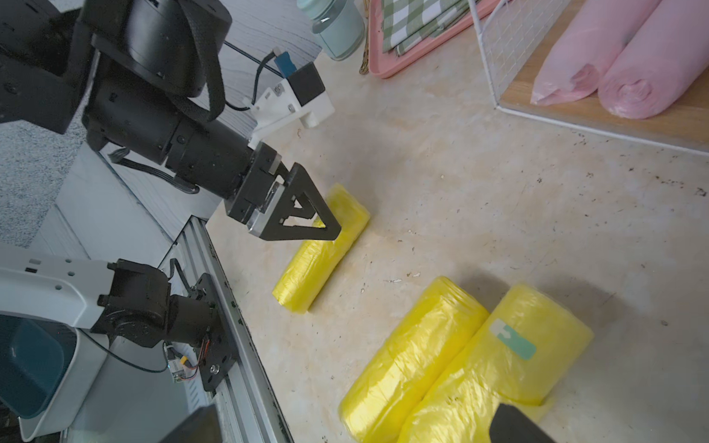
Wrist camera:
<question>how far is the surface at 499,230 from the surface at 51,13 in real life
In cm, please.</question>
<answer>33.1 centimetres.</answer>
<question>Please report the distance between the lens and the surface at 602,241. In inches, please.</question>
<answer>8.0 inches.</answer>
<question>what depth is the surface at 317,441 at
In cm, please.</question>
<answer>26.8 centimetres.</answer>
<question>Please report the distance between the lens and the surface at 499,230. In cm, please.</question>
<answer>24.8 centimetres.</answer>
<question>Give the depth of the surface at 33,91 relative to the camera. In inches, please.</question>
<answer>7.1 inches.</answer>
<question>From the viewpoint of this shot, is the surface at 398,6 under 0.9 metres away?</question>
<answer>Yep.</answer>
